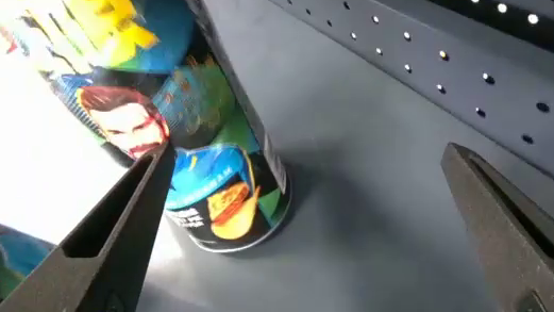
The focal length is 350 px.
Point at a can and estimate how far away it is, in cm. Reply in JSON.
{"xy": [114, 34], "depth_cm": 10.5}
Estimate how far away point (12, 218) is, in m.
0.262
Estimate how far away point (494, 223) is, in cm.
9.0
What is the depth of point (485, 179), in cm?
9.7
